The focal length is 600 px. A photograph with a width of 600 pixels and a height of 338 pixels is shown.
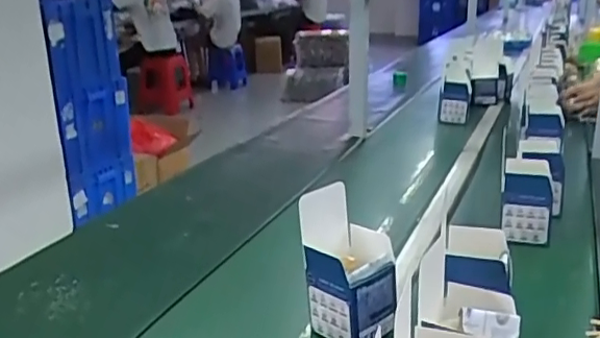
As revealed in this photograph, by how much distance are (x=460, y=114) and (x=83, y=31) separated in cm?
140.7

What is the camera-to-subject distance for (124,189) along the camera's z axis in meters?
2.605

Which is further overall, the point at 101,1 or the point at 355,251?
the point at 101,1

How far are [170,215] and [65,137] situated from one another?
137.4cm

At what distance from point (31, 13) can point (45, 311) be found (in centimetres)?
154.1

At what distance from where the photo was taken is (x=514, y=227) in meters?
1.009

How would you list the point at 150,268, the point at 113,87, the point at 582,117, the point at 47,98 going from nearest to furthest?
the point at 150,268
the point at 582,117
the point at 47,98
the point at 113,87

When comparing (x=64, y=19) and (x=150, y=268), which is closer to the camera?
(x=150, y=268)

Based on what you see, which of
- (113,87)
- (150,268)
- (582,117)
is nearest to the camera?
(150,268)

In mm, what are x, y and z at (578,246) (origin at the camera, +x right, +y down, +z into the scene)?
(522, 145, 1128)

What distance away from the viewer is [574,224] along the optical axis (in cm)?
111.3

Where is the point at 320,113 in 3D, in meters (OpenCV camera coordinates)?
(0.064, -0.174, 1.886)

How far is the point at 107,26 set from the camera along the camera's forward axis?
2.351 meters

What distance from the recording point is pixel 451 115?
5.817 ft

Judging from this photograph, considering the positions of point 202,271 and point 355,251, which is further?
point 202,271

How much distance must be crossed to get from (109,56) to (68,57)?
6.73 inches

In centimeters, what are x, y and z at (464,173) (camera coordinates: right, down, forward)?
(40.5, 1.2, 148.7)

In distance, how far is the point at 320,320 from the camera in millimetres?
759

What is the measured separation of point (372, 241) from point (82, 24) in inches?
72.12

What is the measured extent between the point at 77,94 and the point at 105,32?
0.269 meters

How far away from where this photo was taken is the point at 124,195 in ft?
8.501

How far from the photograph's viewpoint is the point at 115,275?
1076 millimetres

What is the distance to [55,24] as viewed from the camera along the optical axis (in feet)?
7.069
